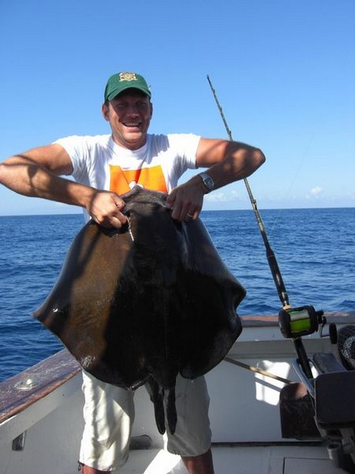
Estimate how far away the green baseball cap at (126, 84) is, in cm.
189.0
